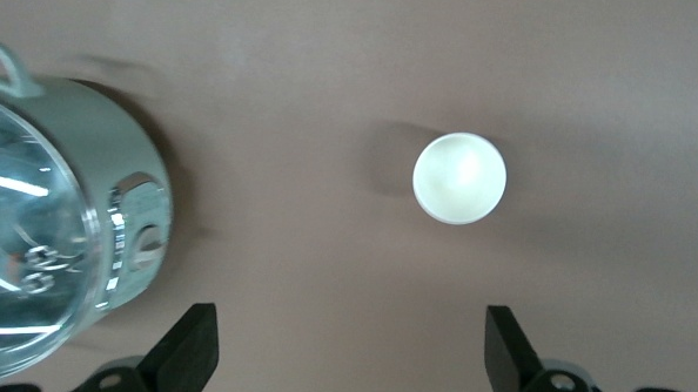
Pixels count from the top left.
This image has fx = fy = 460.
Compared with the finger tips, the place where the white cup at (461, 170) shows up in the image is higher.
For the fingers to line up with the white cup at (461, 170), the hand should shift 83 mm to the right.
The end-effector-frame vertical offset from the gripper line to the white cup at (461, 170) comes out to 29 mm up.
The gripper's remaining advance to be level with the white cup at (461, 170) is 248 mm.
